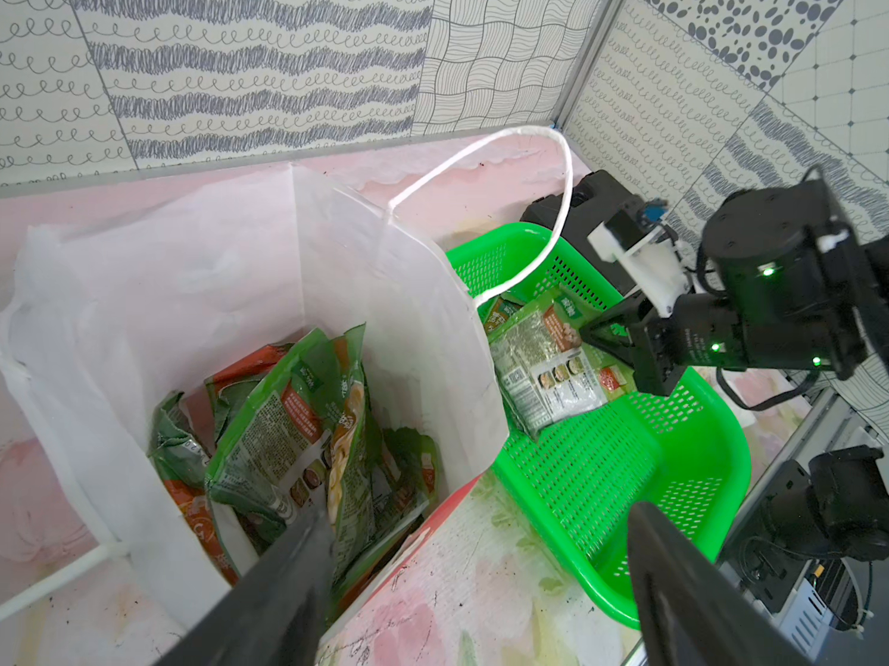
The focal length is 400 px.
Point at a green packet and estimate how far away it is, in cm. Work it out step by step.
Position in the image: (561, 379)
Opposite edges: (528, 302), (580, 413)
Size in pixels = √((580 - 528)² + (413 - 302)²) = 123 px
Physical size ≈ 12.9 cm
Depth = focal length × physical size / size in pixels = 400 × 12.9 / 123 = 42.0 cm
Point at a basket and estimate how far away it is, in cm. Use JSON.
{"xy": [664, 451], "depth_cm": 50.1}
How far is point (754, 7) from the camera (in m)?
0.620
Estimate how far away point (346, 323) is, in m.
0.328
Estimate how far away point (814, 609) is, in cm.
45.2
